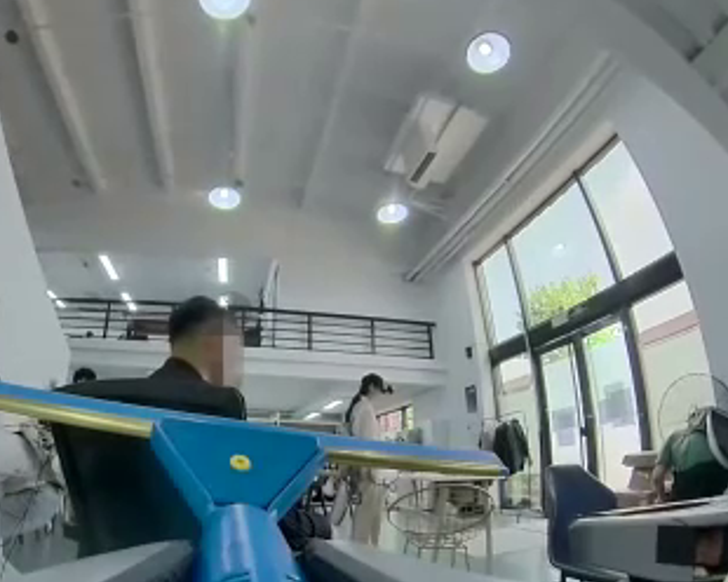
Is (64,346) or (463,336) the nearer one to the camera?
(64,346)

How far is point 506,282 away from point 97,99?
7484 mm

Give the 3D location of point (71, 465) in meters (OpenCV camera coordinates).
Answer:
(-0.607, 0.359, 0.522)

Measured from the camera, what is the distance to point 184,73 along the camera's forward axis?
4.871 meters

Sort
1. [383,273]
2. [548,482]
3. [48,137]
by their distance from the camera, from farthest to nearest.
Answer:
[383,273], [48,137], [548,482]

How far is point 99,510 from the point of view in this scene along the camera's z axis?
514 millimetres

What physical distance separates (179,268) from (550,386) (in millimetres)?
6853

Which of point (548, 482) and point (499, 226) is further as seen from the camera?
point (499, 226)

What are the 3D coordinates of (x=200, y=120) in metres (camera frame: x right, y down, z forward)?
(-2.576, -3.054, 5.619)

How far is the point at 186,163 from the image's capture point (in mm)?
6202

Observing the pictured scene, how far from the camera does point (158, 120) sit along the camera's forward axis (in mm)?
5187

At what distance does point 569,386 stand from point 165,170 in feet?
24.859

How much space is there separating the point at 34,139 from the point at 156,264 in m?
3.179

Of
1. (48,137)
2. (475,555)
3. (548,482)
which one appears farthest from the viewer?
(48,137)

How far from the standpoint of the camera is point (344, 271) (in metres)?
7.327

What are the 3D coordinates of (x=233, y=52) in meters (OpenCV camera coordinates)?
(-1.660, -3.643, 4.814)

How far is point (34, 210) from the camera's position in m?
4.987

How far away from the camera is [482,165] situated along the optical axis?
634.9 cm

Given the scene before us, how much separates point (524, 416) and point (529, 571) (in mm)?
3628

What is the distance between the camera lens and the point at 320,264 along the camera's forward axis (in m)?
7.222

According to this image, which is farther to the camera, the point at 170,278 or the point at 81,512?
the point at 170,278

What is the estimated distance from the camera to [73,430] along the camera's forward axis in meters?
0.512

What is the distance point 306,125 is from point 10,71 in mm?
4588
